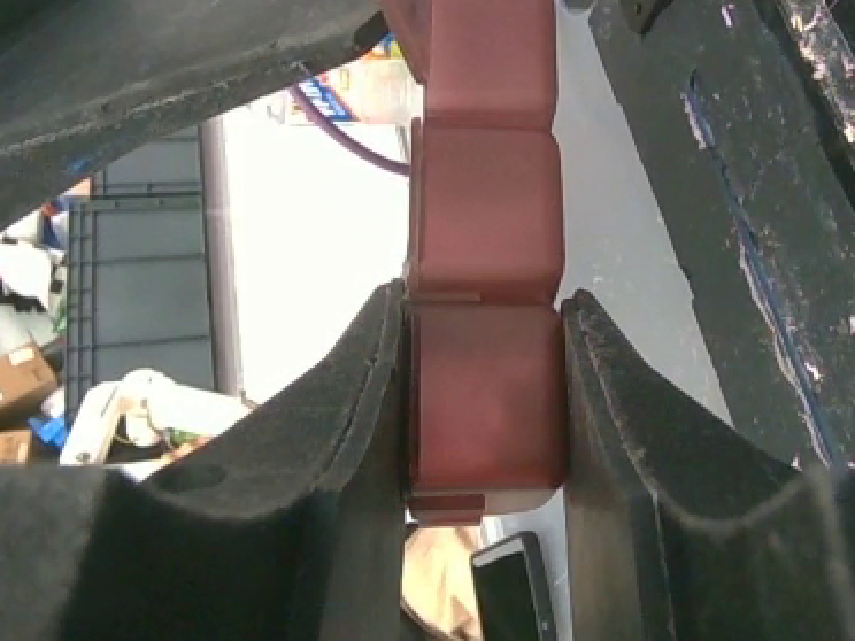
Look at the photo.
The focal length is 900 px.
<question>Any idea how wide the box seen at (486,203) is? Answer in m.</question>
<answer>0.022</answer>
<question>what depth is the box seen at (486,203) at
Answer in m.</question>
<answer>0.132</answer>
